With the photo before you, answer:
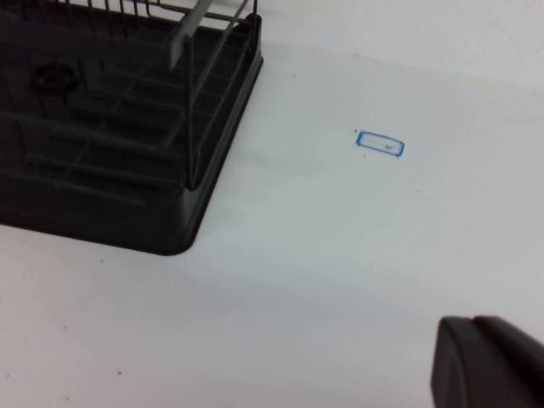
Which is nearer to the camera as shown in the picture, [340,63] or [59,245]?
[59,245]

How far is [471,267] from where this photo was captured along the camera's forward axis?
12.38 inches

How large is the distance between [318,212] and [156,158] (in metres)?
0.11

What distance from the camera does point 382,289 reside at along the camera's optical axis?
29.2cm

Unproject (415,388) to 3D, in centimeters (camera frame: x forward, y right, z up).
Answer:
(25.4, 7.4, -8.8)

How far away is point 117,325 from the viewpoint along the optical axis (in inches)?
9.88

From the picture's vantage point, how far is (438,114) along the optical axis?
0.43 m

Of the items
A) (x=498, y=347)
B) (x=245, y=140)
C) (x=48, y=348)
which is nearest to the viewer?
(x=498, y=347)

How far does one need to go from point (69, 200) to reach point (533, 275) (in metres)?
0.28

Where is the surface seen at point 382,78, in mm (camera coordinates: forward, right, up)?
(451, 103, 115)

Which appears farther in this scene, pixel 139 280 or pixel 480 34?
pixel 480 34

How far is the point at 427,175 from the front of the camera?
0.37 meters

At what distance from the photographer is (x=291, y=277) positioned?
0.29 meters

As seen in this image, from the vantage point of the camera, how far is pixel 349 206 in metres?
0.33

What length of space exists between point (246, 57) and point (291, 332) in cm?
23.0

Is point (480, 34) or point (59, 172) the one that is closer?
point (59, 172)

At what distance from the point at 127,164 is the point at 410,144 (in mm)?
210

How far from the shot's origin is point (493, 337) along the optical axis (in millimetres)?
102

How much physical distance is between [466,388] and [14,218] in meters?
0.27

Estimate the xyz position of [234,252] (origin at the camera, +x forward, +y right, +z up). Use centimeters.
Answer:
(29.3, -1.8, -2.4)

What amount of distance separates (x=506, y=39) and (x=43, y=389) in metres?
0.45

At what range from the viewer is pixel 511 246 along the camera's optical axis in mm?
333

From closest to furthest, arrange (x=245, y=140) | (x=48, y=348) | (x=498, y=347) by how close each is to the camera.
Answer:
(x=498, y=347)
(x=48, y=348)
(x=245, y=140)
